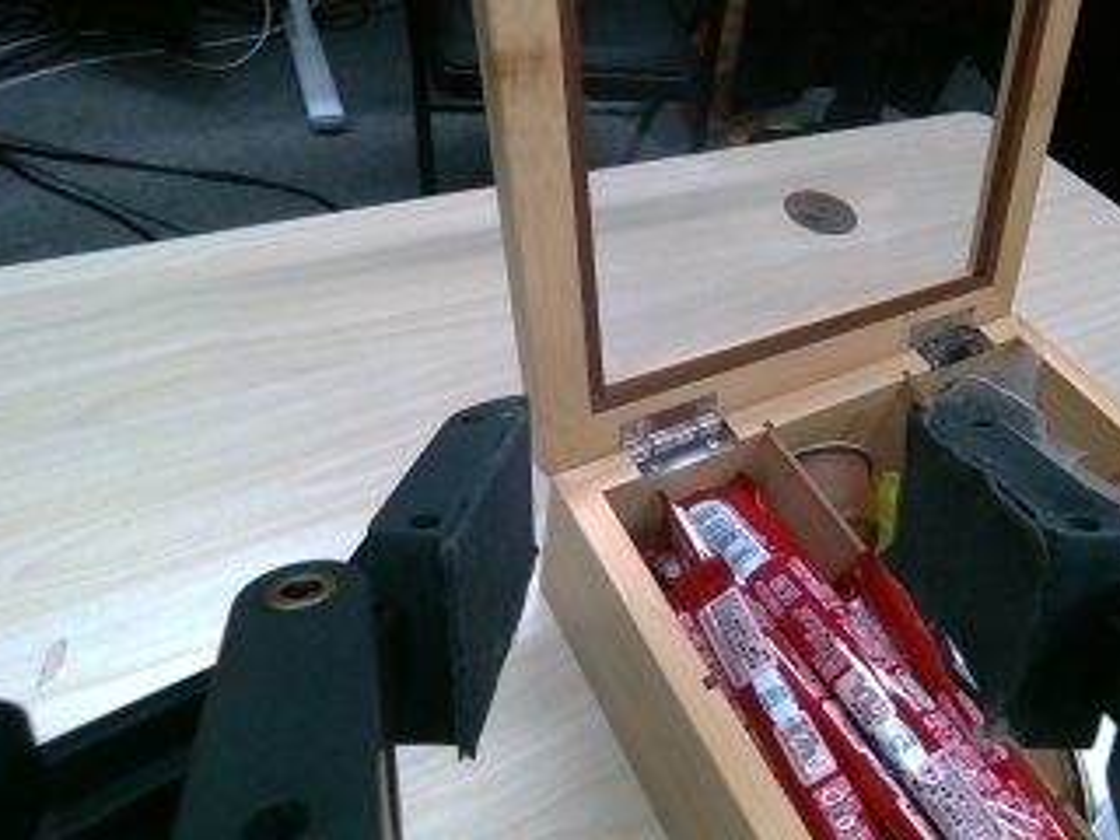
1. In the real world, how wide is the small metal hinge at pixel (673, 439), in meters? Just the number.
0.019
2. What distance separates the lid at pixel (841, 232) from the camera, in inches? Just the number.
11.0
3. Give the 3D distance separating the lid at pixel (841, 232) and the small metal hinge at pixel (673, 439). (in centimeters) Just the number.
10.0
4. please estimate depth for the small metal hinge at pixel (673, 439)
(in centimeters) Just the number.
26.0
